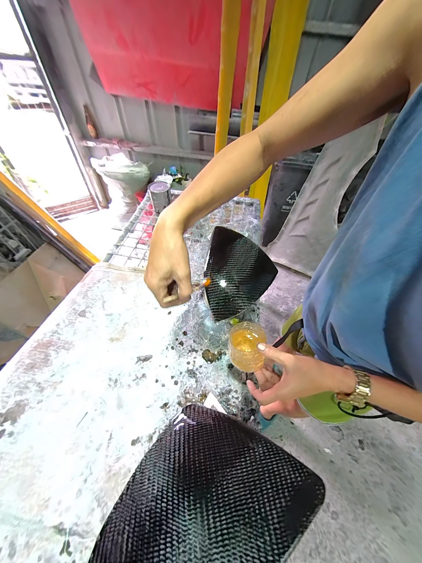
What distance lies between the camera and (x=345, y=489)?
2.849 feet

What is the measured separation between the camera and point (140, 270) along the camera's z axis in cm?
69.8

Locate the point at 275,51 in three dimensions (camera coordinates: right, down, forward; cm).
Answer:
(37.7, -134.9, 110.7)

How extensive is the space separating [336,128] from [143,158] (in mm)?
1992

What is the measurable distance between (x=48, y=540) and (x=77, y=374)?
0.265m

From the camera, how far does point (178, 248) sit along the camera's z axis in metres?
0.262

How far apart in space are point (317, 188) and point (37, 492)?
1.824 metres

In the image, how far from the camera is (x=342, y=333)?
31.3 centimetres

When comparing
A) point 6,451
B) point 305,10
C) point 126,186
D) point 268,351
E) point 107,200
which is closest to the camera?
point 268,351

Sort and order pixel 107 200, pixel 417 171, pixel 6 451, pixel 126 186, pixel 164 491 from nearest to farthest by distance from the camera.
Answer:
pixel 417 171 → pixel 164 491 → pixel 6 451 → pixel 126 186 → pixel 107 200

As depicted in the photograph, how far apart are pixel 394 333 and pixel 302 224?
1.442 metres

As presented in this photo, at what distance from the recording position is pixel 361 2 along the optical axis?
1.070 metres

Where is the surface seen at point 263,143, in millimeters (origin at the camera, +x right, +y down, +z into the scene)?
(83, -218, 297)

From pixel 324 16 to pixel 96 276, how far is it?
192.3 cm

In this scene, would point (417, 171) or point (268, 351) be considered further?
point (268, 351)

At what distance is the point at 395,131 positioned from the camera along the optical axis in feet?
0.656

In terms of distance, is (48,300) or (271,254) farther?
(271,254)

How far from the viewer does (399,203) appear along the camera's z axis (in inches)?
8.01

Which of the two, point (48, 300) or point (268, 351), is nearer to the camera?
point (268, 351)

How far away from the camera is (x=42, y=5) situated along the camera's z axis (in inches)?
47.58

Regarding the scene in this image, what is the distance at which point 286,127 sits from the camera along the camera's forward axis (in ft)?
0.872

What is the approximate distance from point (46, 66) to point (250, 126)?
1.774m

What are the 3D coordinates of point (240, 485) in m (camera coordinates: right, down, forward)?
(0.033, 0.229, 0.211)
